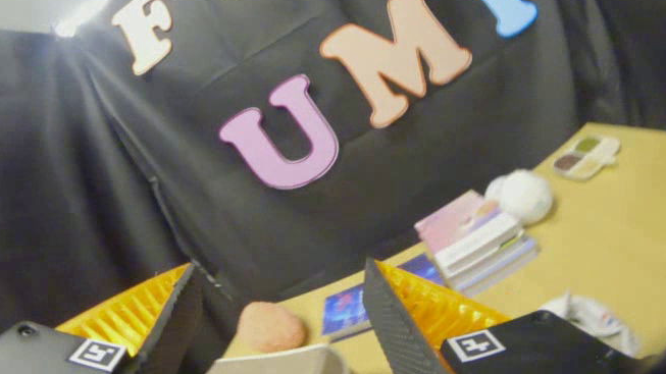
The z-distance from the camera to the spot at 432,46 is 83 cm.
The spot at 328,102 and the spot at 291,237 sit about 47 cm from each other.
Of the spot at 291,237 and the spot at 306,312, nearest the camera position is the spot at 306,312.
The estimated depth of the spot at 513,330 from the camera is 8 cm.
